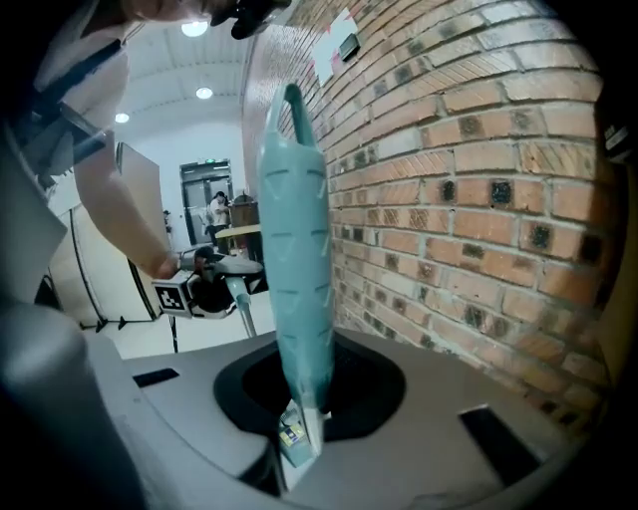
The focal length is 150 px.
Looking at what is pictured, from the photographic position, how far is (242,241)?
1.93m

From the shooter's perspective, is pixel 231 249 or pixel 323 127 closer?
pixel 323 127

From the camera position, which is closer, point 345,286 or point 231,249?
point 345,286

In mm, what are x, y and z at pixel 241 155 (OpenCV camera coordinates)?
(-2760, -3717, 4841)

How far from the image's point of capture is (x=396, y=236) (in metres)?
0.35

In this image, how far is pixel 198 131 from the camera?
3.91 m

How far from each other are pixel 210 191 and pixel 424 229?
642.0cm

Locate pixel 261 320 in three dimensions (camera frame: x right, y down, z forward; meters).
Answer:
(-0.443, 0.568, 1.173)

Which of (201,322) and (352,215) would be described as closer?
(352,215)

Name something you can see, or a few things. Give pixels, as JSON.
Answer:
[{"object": "teal plastic brush handle", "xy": [296, 249]}]

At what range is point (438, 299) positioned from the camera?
10.81 inches

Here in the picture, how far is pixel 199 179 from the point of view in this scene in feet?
14.56

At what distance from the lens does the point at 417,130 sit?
23.0 cm

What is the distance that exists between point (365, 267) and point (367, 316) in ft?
0.62

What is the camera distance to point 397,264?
0.37 metres

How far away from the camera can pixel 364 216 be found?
44.1 cm

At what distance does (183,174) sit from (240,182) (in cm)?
223.2

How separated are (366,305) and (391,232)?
28.1 cm
